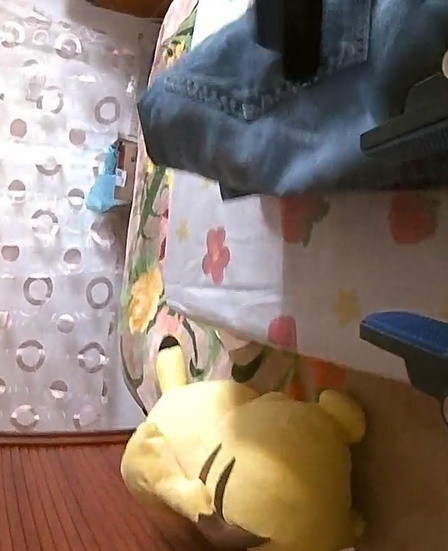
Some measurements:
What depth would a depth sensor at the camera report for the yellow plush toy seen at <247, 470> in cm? ~44.7 cm
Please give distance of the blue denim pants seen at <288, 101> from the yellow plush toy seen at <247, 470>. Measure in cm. ~39.4 cm
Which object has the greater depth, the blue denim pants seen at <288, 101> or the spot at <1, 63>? the spot at <1, 63>
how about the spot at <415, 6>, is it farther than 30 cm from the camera no
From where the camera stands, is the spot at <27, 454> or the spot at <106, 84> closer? the spot at <27, 454>
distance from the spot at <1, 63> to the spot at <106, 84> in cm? ~59.5 cm
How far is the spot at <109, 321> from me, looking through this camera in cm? ~210.9 cm
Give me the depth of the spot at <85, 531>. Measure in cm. ~65.8 cm
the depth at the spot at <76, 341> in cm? ~202.2 cm
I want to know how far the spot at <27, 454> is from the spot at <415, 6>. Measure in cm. ~117.5 cm
